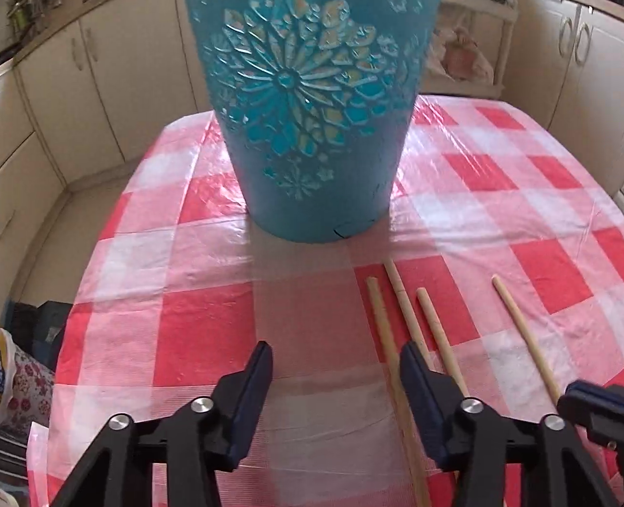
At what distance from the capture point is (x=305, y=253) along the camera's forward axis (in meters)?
0.17

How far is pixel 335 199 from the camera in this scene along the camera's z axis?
0.15 m

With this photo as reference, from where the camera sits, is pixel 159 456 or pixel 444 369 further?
pixel 444 369

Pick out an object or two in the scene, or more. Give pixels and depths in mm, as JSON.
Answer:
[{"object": "group", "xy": [411, 318], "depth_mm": 137}, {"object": "single stick", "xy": [524, 331], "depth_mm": 127}, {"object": "teal perforated bucket", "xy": [312, 105], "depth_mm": 106}]

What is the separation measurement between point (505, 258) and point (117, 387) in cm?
23.9

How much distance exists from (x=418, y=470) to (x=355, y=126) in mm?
147

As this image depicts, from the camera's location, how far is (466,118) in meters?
0.29

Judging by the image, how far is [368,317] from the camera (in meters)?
0.14

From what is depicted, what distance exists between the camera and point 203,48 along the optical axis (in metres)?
0.10

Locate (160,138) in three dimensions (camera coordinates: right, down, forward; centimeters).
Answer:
(-17.4, -13.3, 28.9)

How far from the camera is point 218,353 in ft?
0.43

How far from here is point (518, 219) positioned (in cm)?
18.2

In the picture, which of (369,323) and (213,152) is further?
(213,152)

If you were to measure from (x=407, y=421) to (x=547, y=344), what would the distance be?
93 mm

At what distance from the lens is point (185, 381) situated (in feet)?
0.40

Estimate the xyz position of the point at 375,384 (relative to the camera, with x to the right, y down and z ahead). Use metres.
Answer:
(0.027, 0.057, 0.119)

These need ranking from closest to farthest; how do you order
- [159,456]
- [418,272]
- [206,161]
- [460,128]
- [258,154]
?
[159,456] < [258,154] < [418,272] < [206,161] < [460,128]

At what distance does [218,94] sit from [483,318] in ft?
0.57
